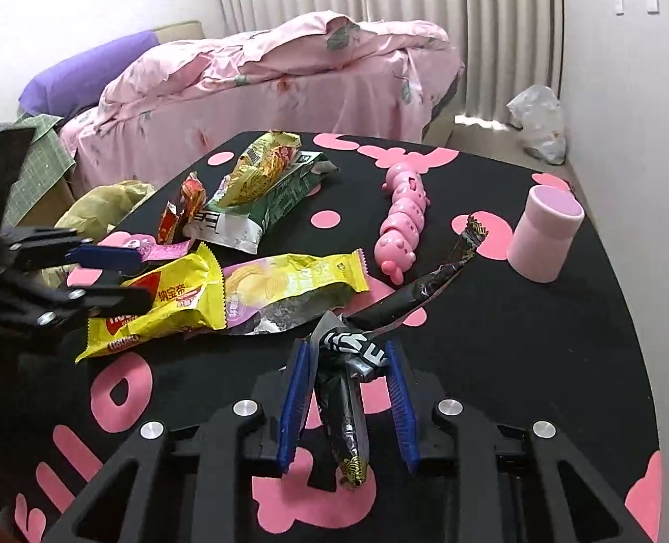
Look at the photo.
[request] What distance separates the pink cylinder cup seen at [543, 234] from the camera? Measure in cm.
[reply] 19.7 cm from the camera.
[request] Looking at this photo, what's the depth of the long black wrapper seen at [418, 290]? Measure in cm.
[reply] It's roughly 12.4 cm from the lens.
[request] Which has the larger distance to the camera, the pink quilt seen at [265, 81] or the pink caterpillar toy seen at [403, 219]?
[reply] I think the pink quilt.
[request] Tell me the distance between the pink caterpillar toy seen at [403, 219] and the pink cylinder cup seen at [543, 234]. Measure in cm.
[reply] Roughly 11.1 cm in a straight line.
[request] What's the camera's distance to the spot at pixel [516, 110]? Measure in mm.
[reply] I'd say 1391 mm.
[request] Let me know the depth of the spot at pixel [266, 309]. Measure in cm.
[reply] It's about 18.7 cm away.
